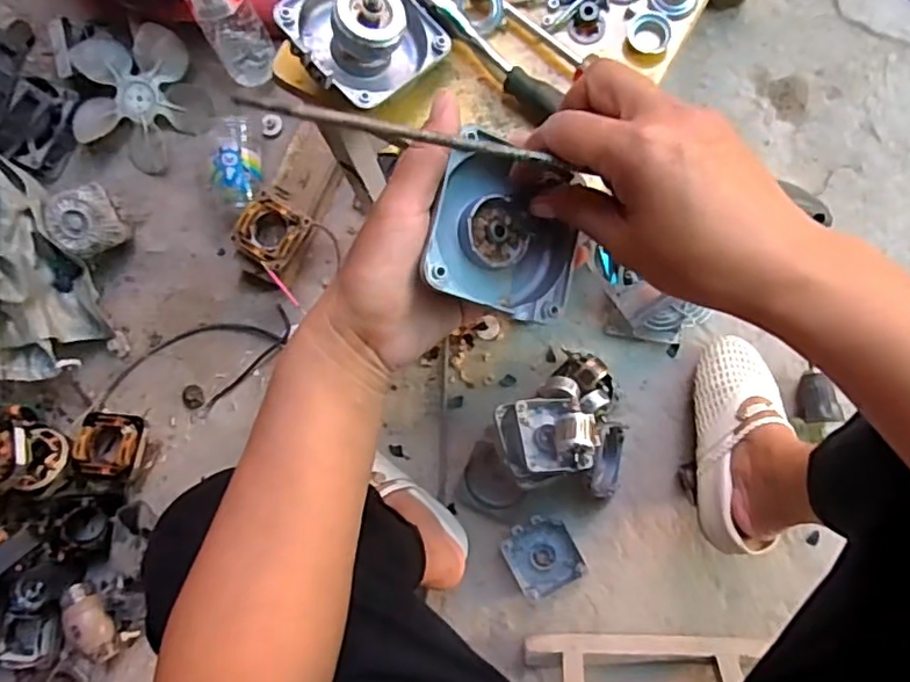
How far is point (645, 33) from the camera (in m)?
0.421
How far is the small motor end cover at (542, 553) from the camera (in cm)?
80.6
